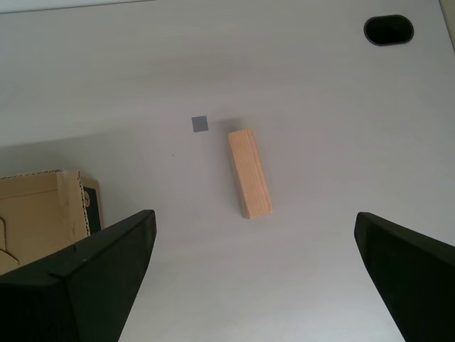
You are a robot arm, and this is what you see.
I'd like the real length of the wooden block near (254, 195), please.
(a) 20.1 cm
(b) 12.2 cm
b
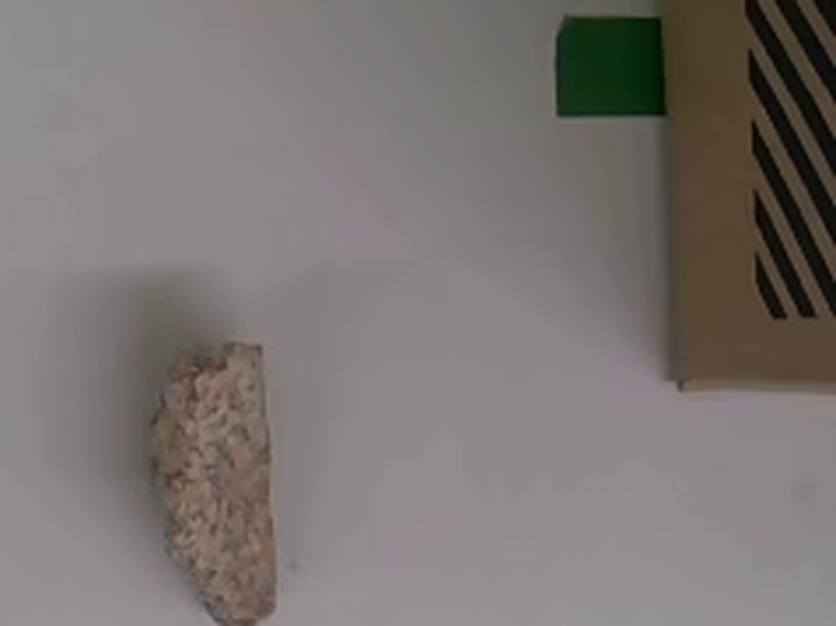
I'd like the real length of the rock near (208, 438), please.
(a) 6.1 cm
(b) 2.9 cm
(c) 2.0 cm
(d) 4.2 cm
a
